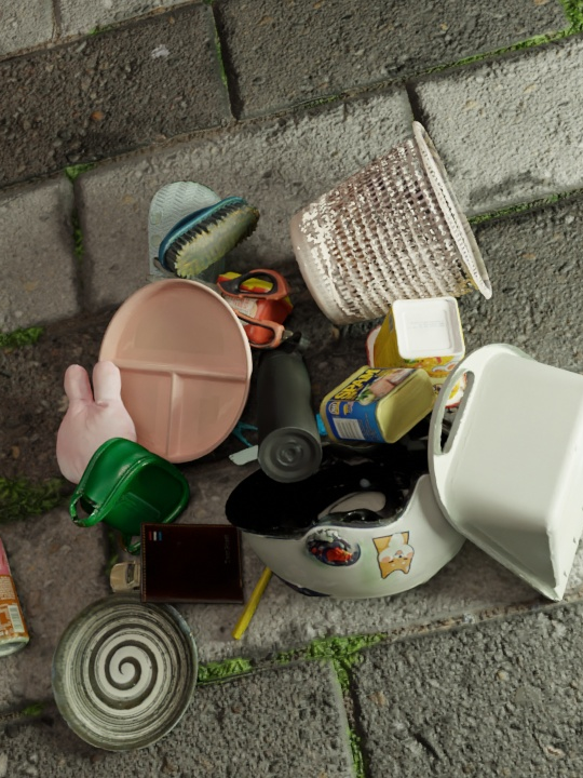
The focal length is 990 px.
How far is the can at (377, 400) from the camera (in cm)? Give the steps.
Edges: (320, 403), (432, 408)
Real size parallel to the image plane ≈ 12.3 cm
Size in pixels = √((432 − 320)² + (408 − 403)²) = 112 px
Distance from the camera = focal length × real size / size in pixels = 990 × 12.3 / 112 = 108.7 cm
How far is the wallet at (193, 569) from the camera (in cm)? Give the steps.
Edges: (141, 563), (243, 563)
Real size parallel to the image plane ≈ 12.0 cm
Size in pixels = 243 − 141 = 102 px
Distance from the camera = focal length × real size / size in pixels = 990 × 12.0 / 102 = 116.5 cm
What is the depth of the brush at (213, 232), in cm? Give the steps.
Edges: (163, 270), (248, 202)
Real size parallel to the image plane ≈ 13.6 cm
Size in pixels = √((248 − 163)² + (270 − 202)²) = 109 px
Distance from the camera = focal length × real size / size in pixels = 990 × 13.6 / 109 = 123.5 cm
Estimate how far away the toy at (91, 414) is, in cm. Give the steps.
Edges: (75, 364), (75, 484)
Real size parallel to the image plane ≈ 15.1 cm
Size in pixels = 484 − 364 = 120 px
Distance from the camera = focal length × real size / size in pixels = 990 × 15.1 / 120 = 124.6 cm
